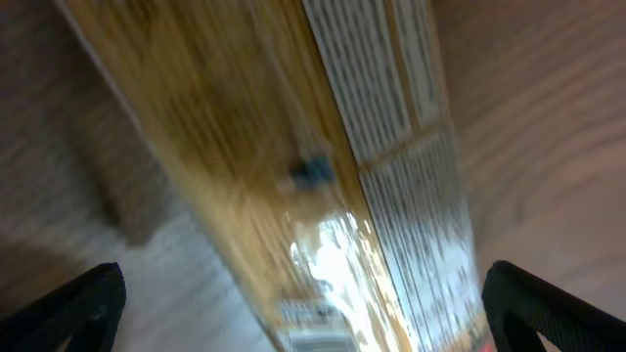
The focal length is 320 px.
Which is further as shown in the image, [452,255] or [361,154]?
[452,255]

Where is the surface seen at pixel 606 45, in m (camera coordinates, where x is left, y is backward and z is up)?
(-0.120, -0.128, 0.052)

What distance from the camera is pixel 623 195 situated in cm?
16.2

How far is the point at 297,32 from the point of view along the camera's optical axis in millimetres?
66

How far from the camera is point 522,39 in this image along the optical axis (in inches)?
4.66

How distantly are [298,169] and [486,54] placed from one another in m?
0.090

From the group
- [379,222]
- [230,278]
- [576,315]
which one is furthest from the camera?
[230,278]

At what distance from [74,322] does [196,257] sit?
4.7 cm

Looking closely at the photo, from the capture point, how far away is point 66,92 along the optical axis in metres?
0.091

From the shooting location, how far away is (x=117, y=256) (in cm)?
11.2

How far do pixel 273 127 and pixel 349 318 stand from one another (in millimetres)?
67

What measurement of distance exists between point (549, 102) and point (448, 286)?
8.9 cm

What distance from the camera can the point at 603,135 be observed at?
145mm

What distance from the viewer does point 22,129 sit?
92mm

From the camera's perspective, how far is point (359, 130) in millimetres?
77

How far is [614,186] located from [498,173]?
7.4cm

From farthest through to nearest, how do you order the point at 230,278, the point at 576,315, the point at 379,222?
1. the point at 230,278
2. the point at 379,222
3. the point at 576,315

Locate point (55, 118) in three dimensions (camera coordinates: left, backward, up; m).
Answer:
(0.075, -0.092, 0.016)

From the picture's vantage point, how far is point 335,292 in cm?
9.7

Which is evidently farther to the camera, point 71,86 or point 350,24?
point 71,86

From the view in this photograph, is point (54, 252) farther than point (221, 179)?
Yes

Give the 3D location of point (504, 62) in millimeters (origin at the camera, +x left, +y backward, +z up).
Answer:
(-74, -120, 43)

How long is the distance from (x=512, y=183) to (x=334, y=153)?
107 millimetres
